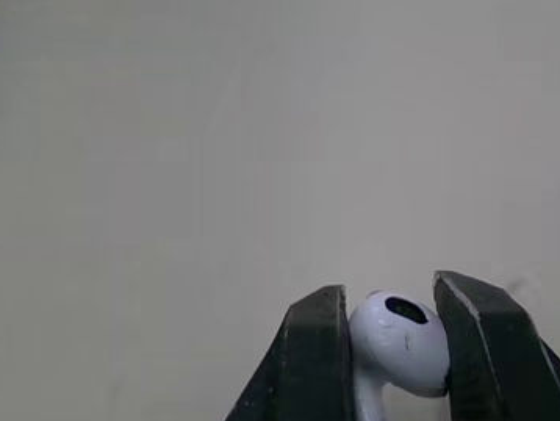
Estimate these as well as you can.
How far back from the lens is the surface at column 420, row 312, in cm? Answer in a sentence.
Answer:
In this image, the depth of the surface at column 420, row 312 is roughly 8.7 centimetres.
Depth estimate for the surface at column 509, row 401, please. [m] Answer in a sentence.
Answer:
The distance between the lens and the surface at column 509, row 401 is 0.064 metres.
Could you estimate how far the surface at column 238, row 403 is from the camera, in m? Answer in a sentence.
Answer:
From where the picture was taken, the surface at column 238, row 403 is about 0.074 metres away.
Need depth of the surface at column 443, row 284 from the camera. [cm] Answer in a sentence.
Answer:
The camera sees the surface at column 443, row 284 at a depth of 9.1 centimetres.
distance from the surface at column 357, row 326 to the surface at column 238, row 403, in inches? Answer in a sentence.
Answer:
The distance separating the surface at column 357, row 326 and the surface at column 238, row 403 is roughly 0.8 inches.
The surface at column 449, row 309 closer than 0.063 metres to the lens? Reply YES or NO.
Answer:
NO.
